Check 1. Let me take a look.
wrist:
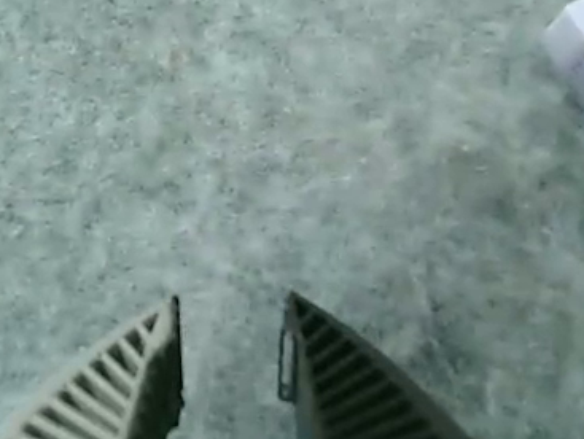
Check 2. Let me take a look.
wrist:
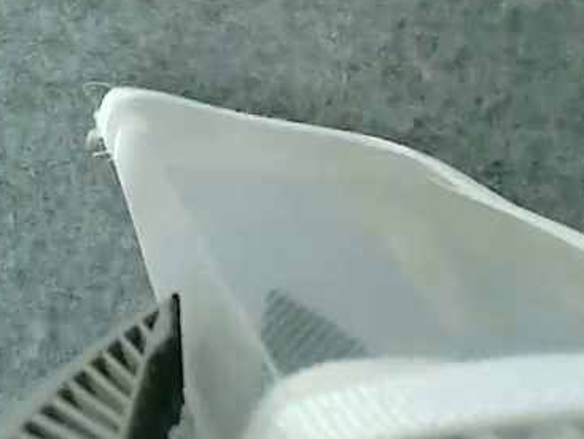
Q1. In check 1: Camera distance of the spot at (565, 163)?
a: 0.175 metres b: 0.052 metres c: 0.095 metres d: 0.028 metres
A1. a

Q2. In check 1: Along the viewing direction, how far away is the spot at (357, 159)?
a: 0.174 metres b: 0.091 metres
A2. a

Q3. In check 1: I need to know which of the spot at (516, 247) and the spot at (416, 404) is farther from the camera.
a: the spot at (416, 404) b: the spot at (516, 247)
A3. b

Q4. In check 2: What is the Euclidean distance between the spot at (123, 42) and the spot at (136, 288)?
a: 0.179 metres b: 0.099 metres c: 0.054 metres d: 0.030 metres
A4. b

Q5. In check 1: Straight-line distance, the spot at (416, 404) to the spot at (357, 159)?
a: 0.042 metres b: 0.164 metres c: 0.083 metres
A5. c

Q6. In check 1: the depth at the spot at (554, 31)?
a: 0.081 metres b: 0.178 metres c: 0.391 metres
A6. b

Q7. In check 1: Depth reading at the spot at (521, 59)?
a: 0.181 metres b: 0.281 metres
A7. a

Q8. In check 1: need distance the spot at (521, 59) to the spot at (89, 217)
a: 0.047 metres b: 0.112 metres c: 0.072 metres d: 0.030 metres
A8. b

